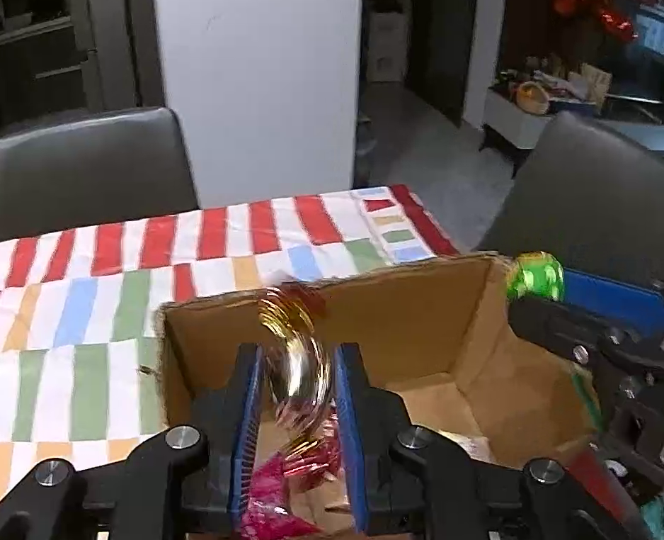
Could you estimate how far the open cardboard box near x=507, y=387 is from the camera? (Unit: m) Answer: About 0.301 meters.
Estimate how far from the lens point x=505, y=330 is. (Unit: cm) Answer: About 29.6 centimeters.
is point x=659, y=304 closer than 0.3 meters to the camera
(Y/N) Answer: Y.
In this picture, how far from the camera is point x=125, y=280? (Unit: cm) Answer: About 46.7 centimeters.
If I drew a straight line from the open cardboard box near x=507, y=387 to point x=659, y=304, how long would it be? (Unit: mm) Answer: About 188 millimeters.
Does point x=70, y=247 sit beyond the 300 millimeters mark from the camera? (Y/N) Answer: Y.
